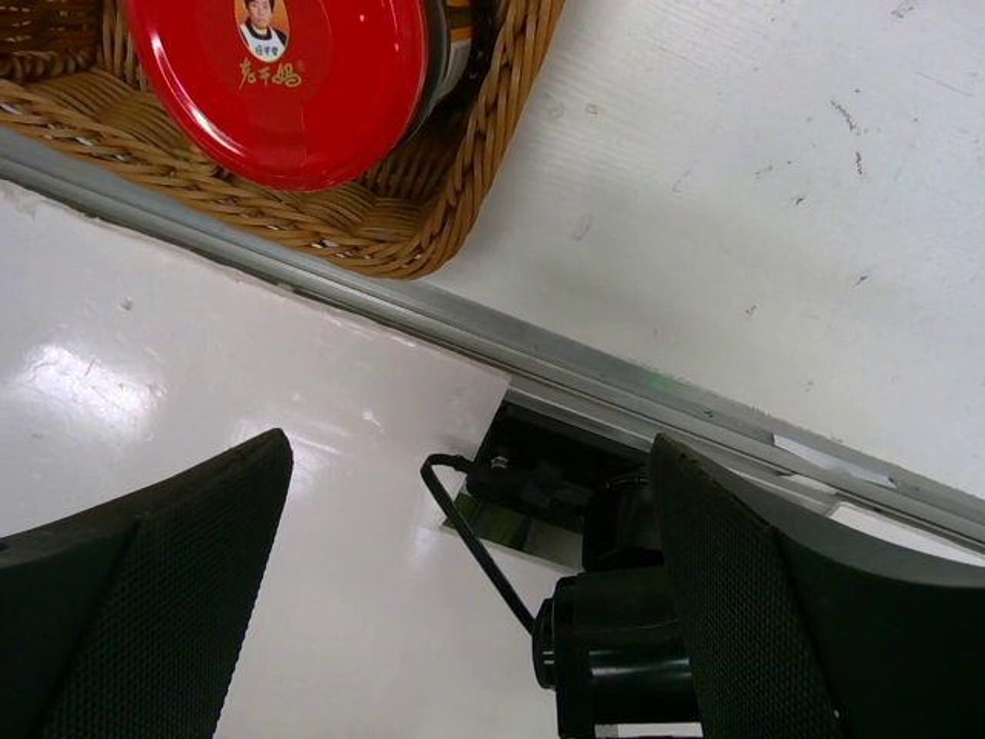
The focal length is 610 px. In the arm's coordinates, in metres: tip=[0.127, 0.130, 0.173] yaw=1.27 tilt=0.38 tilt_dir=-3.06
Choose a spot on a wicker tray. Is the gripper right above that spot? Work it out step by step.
Wicker tray: pixel (73, 85)
Spot straight below the gripper: (532, 237)
Gap right in the image ≈ -0.189 m
Gap up in the image ≈ 0.067 m
Image right, in the arm's axes = (cos(yaw), sin(yaw)) = (cos(1.27), sin(1.27)) = (0.296, 0.955)
Image up, in the arm's axes = (-sin(yaw), cos(yaw)) = (-0.955, 0.296)
Move = gap right × image right + gap up × image up = -0.189 × (0.296, 0.955) + 0.067 × (-0.955, 0.296) = (-0.120, -0.161) m
Target = tip + move = (0.127, 0.130) + (-0.120, -0.161) = (0.007, -0.031) m
Length of the move = √((-0.120)² + (-0.161)²) = 0.201 m
Lined up (within 0.02 m)? 0.201 ≥ 0.02, so no
